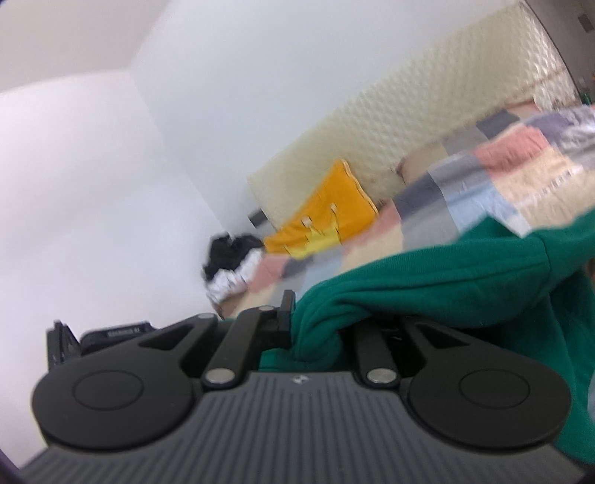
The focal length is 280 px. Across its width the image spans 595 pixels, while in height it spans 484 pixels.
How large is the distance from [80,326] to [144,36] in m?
1.99

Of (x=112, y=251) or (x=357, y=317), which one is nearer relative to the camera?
(x=357, y=317)

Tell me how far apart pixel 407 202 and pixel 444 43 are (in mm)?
750

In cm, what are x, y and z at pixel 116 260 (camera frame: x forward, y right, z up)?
(126.4, -101.4, -15.7)

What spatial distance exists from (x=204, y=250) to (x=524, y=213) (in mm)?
1687

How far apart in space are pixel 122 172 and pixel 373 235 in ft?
5.01

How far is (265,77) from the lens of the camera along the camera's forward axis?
1.34m

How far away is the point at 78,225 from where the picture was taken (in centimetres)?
114.1

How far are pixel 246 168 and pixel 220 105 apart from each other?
1.433 feet

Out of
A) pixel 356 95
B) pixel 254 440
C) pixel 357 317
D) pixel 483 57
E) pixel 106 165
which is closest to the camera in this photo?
pixel 254 440

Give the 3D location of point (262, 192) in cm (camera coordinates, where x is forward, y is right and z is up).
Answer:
(155.7, -22.9, 22.4)

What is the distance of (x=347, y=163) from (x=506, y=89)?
0.82 meters

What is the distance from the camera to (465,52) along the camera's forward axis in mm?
834

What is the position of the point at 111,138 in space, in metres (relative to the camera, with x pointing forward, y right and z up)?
(1.442, -1.272, 0.616)

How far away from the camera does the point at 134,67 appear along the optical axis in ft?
5.45

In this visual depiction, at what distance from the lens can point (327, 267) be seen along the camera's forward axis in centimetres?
95.8

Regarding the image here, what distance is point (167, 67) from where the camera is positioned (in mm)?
1545

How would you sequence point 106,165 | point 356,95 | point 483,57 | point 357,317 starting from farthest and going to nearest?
point 106,165
point 356,95
point 483,57
point 357,317

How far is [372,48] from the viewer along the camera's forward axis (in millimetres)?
1059

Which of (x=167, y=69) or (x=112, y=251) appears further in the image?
(x=167, y=69)

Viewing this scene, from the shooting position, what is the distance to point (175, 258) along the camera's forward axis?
60.72 inches

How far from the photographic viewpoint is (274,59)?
127.5 centimetres

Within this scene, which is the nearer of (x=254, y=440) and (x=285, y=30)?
(x=254, y=440)
